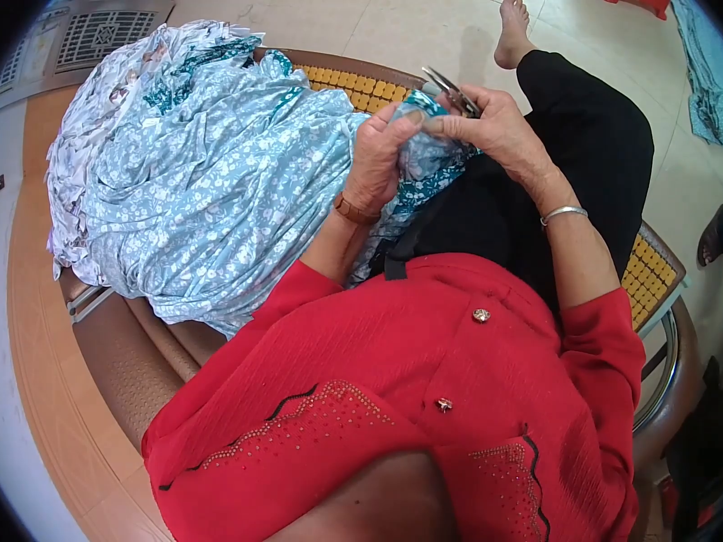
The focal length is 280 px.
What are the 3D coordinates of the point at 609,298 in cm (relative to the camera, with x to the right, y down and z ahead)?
(22.5, 2.3, 17.6)

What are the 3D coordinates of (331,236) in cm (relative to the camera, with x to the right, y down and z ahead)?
(-3.1, -3.6, 29.0)

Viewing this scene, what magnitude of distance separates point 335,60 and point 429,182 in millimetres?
332

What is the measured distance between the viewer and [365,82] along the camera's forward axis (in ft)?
1.300

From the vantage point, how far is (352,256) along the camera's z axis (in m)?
0.319

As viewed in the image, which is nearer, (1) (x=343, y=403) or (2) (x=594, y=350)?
(1) (x=343, y=403)

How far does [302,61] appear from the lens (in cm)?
43.0

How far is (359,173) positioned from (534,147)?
0.160 m

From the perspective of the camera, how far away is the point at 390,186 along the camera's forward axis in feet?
0.900

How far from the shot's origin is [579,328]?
200mm

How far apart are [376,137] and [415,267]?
5.61 inches

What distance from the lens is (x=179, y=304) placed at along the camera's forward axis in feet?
1.050

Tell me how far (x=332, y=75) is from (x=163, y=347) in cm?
64.5

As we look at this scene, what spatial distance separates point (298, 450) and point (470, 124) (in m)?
0.258

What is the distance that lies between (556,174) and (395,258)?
0.644 ft

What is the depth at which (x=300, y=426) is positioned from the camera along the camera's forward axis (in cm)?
12.2

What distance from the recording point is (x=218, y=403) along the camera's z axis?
0.130m

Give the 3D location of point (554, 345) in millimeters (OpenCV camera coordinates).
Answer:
(196, 74, 225)

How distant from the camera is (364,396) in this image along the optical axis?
14.0cm
